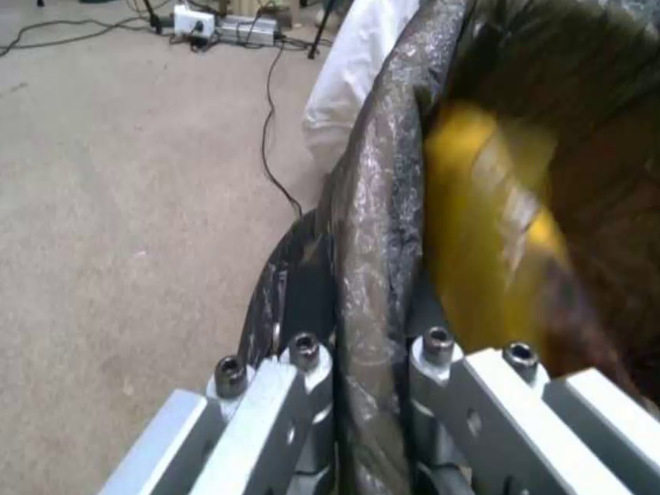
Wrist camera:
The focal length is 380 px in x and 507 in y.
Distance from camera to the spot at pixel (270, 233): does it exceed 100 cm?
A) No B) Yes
A

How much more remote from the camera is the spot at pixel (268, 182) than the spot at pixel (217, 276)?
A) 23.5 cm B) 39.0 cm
A

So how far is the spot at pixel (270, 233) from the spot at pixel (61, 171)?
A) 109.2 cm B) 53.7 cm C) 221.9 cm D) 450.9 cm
B

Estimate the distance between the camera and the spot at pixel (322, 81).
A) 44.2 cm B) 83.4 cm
B

